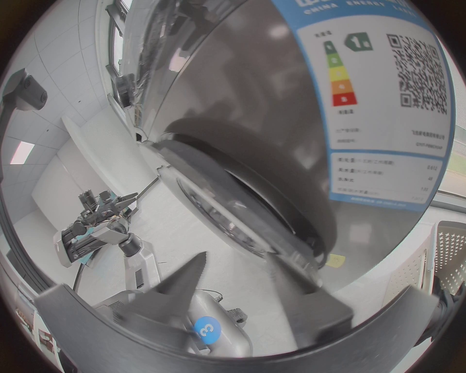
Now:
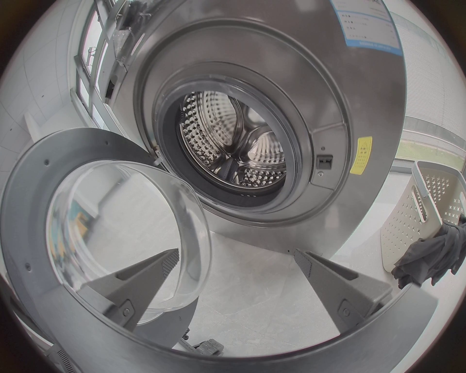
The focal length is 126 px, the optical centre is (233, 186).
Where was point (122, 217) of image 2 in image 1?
[158, 215]
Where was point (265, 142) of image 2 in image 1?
hidden
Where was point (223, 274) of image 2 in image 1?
[236, 284]
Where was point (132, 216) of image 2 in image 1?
[167, 215]
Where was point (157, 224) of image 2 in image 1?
[188, 227]
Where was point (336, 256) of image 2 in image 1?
[338, 292]
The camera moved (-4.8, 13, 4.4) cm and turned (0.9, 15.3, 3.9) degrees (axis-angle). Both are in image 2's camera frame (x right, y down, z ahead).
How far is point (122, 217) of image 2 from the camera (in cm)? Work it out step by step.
Match in image 1: (158, 215)
Lens distortion: too large to triangulate
Depth: about 129.4 cm
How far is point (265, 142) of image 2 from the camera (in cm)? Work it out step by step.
Match in image 1: hidden, so can't triangulate
Depth: about 46.6 cm
